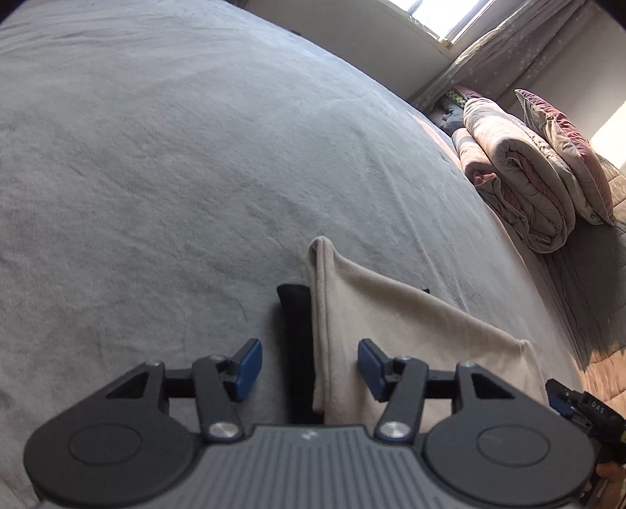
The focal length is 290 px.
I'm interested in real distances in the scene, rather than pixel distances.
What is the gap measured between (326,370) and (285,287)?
0.068 meters

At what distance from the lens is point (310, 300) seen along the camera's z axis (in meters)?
0.193

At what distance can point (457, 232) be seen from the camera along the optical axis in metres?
0.472

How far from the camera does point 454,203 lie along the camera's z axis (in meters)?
0.561

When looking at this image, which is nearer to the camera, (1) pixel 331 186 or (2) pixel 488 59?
(1) pixel 331 186

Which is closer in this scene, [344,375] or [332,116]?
[344,375]

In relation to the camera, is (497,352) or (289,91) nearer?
(497,352)

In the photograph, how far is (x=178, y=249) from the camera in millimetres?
180

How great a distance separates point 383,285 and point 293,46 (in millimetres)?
933

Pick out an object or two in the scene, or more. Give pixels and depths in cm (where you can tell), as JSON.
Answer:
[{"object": "rolled quilt", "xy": [520, 180], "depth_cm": 74.8}, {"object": "grey bed sheet", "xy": [156, 156], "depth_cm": 21.0}, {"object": "pillow", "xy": [563, 144]}, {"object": "beige garment", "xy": [395, 329], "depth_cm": 22.3}]

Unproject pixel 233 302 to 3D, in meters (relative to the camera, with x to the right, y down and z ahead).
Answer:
(-0.047, 0.017, 0.181)

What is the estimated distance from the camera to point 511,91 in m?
1.544

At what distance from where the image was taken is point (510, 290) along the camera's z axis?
49.2 centimetres

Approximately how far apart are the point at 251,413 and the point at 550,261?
1.247 meters

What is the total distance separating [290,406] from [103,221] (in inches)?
6.66

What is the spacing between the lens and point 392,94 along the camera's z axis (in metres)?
1.055

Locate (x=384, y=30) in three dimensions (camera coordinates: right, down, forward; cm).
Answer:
(57.4, -183.8, 155.7)

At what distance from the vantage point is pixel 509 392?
66 mm
